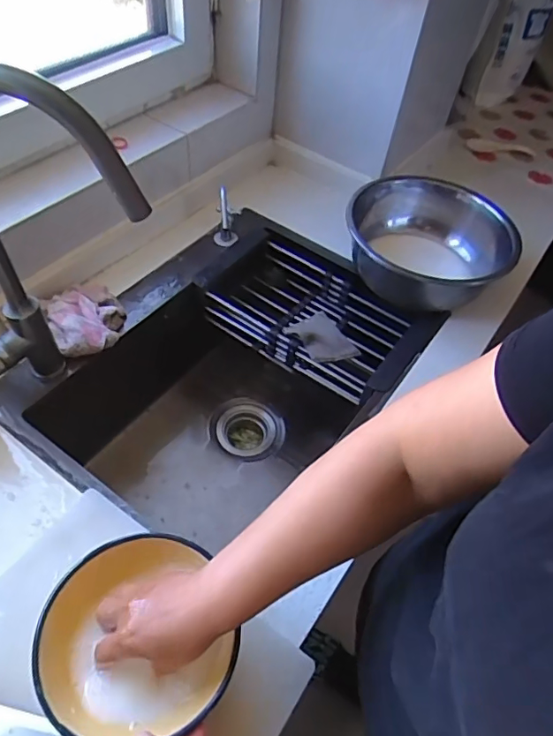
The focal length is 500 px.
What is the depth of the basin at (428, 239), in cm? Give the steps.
Edges: (352, 243), (522, 243)
True span ≈ 28.0 cm
Apparent span = 522 − 352 = 170 px
Distance from the camera = focal length × true span ÷ apparent span = 500 × 28.0 ÷ 170 = 82.4 cm
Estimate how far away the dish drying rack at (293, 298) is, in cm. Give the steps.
Edges: (225, 269), (380, 363)
True span ≈ 31.7 cm
Apparent span = √((380 − 225)² + (363 − 269)²) = 181 px
Distance from the camera = focal length × true span ÷ apparent span = 500 × 31.7 ÷ 181 = 87.6 cm
